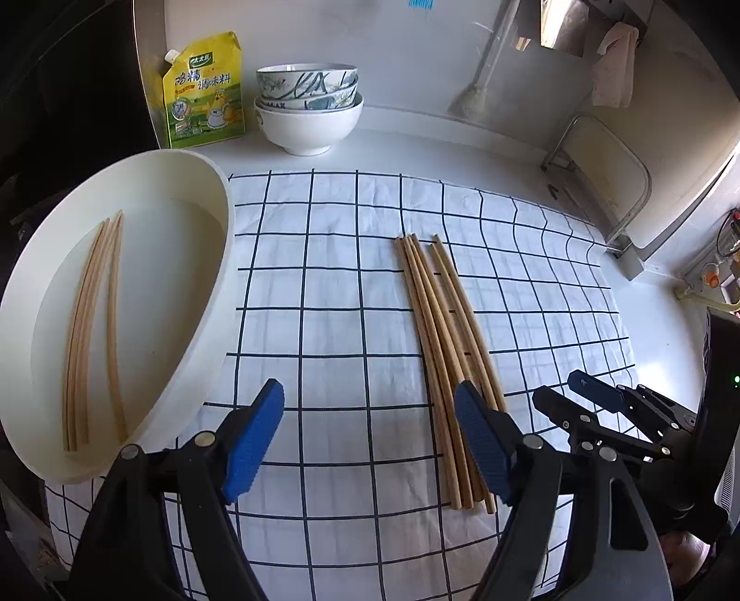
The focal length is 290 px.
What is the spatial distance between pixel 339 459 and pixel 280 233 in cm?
19.8

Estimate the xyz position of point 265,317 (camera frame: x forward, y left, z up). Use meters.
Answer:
(0.209, 0.080, -0.006)

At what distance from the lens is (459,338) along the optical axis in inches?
8.92

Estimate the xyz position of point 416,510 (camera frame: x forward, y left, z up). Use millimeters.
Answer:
(158, -33, -138)

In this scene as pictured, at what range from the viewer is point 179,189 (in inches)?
8.31

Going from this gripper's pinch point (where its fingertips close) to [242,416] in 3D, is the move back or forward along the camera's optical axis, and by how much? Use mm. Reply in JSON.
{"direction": "back", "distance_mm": 44}

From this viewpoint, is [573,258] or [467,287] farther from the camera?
[573,258]

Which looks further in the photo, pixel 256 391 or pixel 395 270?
pixel 395 270

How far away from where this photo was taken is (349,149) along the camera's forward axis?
0.343 meters

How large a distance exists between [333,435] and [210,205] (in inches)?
8.45

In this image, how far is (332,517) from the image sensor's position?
0.148 metres

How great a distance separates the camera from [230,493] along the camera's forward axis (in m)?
0.061

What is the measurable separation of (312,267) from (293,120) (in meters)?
0.168

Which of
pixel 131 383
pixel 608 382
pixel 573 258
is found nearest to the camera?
pixel 131 383

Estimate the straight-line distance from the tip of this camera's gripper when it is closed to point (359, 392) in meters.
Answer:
0.067

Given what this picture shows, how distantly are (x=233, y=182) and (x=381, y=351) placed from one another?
235 mm

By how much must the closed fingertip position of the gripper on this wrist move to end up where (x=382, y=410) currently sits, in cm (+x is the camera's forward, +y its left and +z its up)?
(5.9, -0.9, -3.5)

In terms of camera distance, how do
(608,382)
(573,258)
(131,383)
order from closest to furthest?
(131,383)
(608,382)
(573,258)

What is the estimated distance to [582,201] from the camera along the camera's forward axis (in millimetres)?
366

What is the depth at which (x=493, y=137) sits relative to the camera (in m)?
0.388

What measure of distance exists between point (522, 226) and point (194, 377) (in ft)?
1.161

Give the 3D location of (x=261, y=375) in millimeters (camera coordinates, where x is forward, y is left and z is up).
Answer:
(188, 77, -47)

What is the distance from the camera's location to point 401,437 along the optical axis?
0.182 metres

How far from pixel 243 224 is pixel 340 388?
0.588ft

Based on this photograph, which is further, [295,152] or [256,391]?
[295,152]

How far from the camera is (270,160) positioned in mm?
310

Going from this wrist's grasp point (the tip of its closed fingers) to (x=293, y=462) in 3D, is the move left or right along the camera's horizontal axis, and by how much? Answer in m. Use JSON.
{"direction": "left", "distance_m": 0.050}
